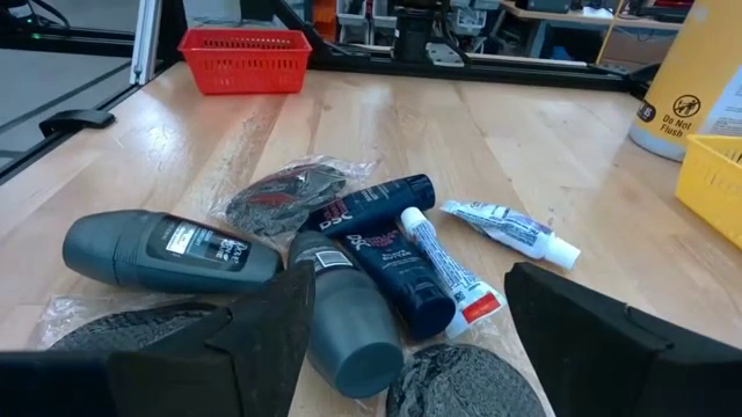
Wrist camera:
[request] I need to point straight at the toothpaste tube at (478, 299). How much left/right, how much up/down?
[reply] You point straight at the toothpaste tube at (478, 299) after moving 4.5 cm right and 5.8 cm down.
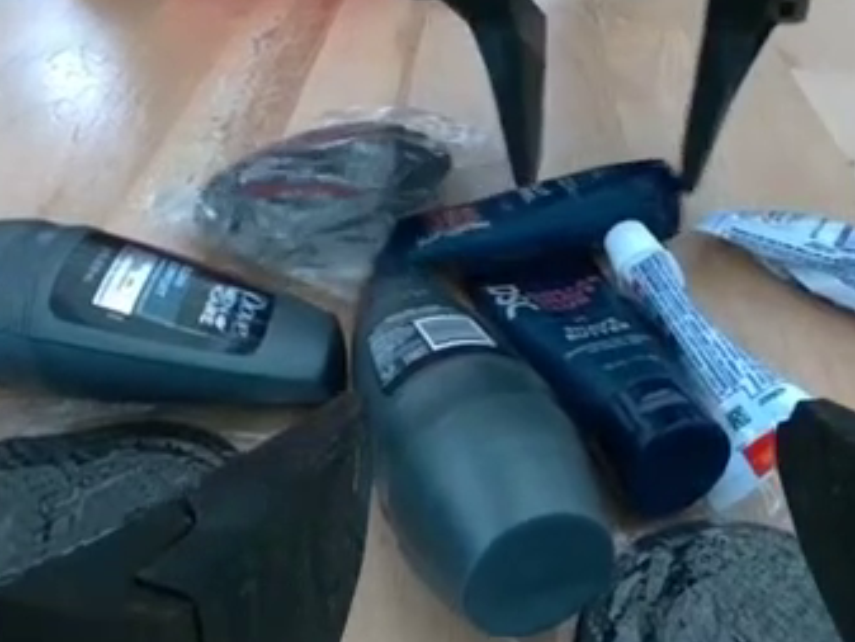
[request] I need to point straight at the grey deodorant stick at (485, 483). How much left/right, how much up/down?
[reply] You point straight at the grey deodorant stick at (485, 483) after moving 1.2 cm left and 3.3 cm down.
